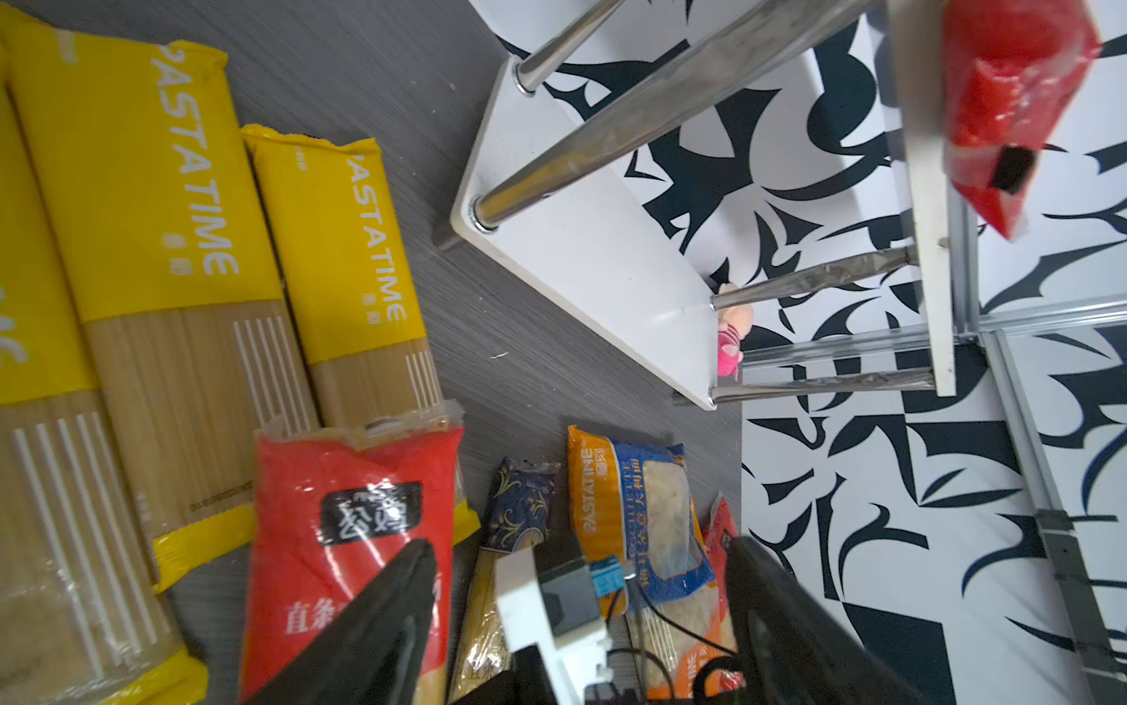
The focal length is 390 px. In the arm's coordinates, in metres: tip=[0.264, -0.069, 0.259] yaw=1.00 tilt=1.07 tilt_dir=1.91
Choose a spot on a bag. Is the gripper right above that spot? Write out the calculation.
Bag: at (354, 490)
Going straight down, the gripper lands at: (367, 524)
Error right in the picture ≈ -0.007 m
Error up in the picture ≈ 0.013 m
Picture right, in the arm's axes = (cos(yaw), sin(yaw)) = (cos(1.00), sin(1.00)) = (0.540, 0.841)
Picture up, in the arm's axes = (-sin(yaw), cos(yaw)) = (-0.841, 0.540)
Move = error right * picture right + error up * picture up = -0.007 * (0.540, 0.841) + 0.013 * (-0.841, 0.540) = (-0.015, 0.001) m
New position = tip + move = (0.264, -0.069) + (-0.015, 0.001) = (0.249, -0.068) m
Length of the move = sqrt((-0.015)^2 + 0.001^2) = 0.015 m
Lined up (within 0.02 m)? 0.015 < 0.02, so yes
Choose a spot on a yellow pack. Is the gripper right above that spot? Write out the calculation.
Yellow pack: at (127, 111)
Going straight down, the gripper lands at: (367, 524)
Error right in the picture ≈ -0.110 m
Error up in the picture ≈ 0.191 m
Picture right, in the arm's axes = (cos(yaw), sin(yaw)) = (cos(1.00), sin(1.00)) = (0.540, 0.841)
Picture up, in the arm's axes = (-sin(yaw), cos(yaw)) = (-0.841, 0.540)
Move = error right * picture right + error up * picture up = -0.110 * (0.540, 0.841) + 0.191 * (-0.841, 0.540) = (-0.220, 0.011) m
New position = tip + move = (0.264, -0.069) + (-0.220, 0.011) = (0.044, -0.058) m
Length of the move = sqrt((-0.220)^2 + 0.011^2) = 0.220 m
Lined up (within 0.02 m)? 0.220 >= 0.02, so no
